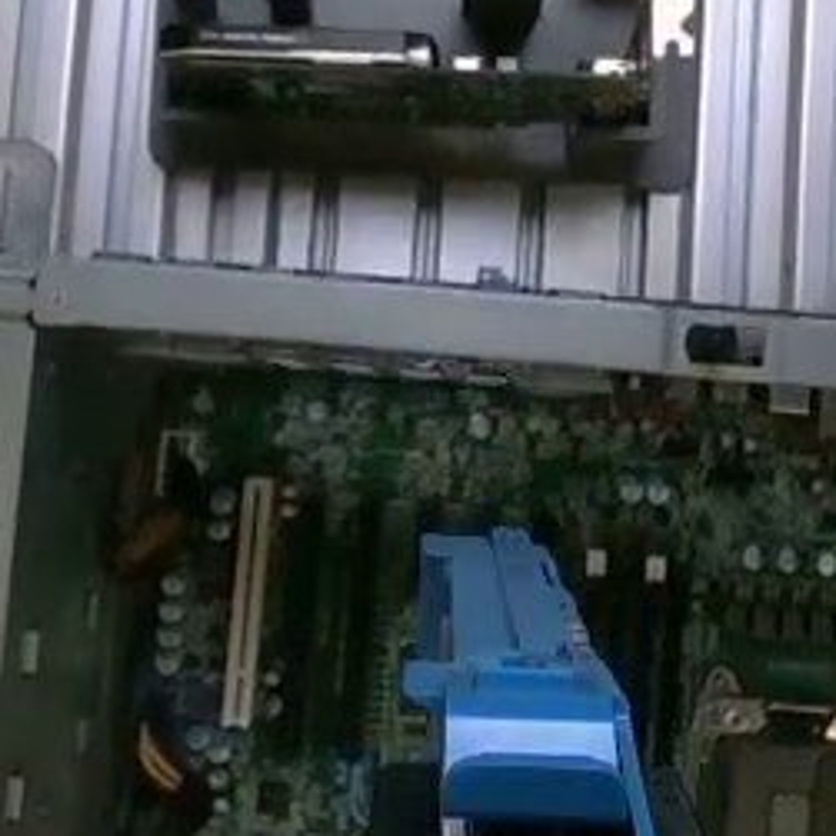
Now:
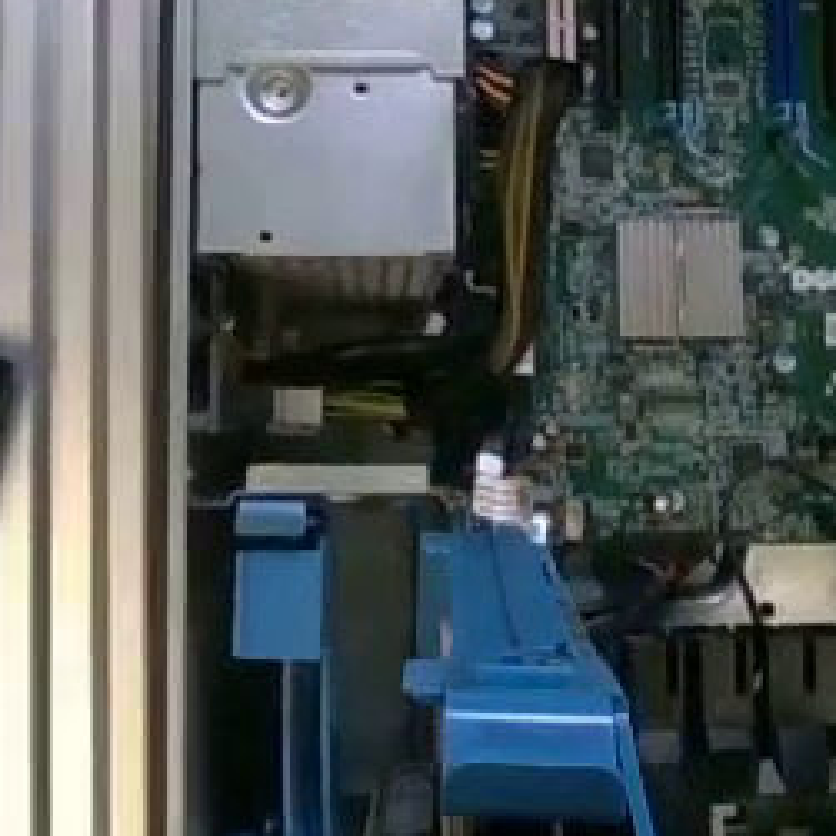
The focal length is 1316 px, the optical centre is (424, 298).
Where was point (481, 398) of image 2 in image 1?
out of view
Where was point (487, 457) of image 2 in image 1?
out of view
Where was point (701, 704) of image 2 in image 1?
out of view
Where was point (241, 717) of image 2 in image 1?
out of view
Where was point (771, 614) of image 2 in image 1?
out of view
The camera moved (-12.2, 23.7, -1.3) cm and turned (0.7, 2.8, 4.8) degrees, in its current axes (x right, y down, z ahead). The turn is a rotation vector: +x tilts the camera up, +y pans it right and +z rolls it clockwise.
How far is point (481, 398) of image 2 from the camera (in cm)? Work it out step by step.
Match in image 1: out of view, so can't triangulate
Estimated depth ≈ 39.6 cm
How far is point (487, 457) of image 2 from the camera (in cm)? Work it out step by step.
Match in image 1: out of view, so can't triangulate
Estimated depth ≈ 40.4 cm
